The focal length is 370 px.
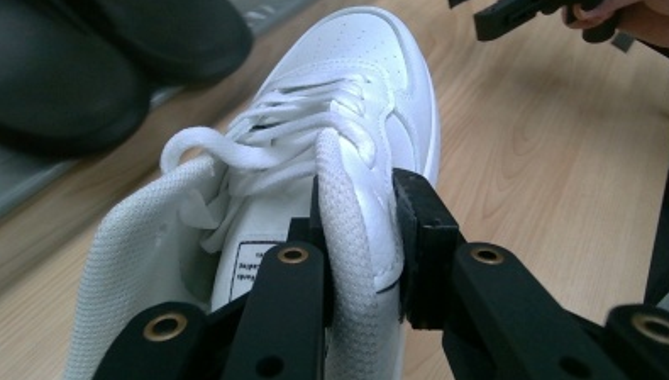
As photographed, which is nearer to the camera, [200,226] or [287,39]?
[200,226]

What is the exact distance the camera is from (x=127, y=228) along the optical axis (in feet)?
0.294

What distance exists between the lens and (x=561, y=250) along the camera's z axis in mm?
276

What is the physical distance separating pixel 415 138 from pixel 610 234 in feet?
0.788

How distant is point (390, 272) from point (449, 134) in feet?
0.808

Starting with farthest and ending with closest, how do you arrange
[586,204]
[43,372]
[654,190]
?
[654,190]
[586,204]
[43,372]

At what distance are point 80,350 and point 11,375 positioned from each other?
0.139 meters

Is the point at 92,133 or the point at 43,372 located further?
the point at 92,133

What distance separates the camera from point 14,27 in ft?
0.742

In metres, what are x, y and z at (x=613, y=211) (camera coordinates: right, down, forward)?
(0.232, 0.018, 0.305)

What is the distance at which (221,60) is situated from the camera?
0.250 metres

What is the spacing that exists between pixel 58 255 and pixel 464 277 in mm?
226

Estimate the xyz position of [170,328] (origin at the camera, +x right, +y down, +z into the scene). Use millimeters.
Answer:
(-27, 23, 61)

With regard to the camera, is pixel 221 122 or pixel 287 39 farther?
pixel 287 39

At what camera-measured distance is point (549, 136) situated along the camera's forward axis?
331 millimetres

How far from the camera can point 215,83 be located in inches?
11.16

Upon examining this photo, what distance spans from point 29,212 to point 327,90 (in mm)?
199

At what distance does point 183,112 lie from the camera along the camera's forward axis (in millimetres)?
265

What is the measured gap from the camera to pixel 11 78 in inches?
8.22

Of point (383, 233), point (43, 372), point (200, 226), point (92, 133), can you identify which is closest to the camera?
point (383, 233)

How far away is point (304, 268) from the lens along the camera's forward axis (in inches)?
2.83

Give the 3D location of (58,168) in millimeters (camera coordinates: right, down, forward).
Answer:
(-168, -13, 220)

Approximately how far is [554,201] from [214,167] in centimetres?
28.2
